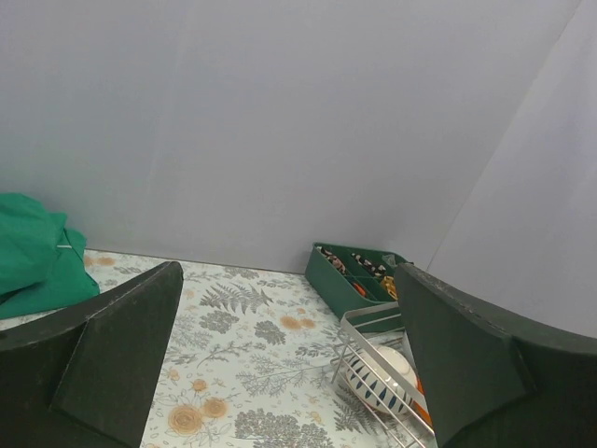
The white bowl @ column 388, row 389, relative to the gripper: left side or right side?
right
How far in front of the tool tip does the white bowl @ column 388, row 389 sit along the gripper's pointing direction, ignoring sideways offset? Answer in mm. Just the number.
71
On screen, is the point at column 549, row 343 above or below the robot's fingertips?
below
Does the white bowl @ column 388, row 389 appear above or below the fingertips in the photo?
below
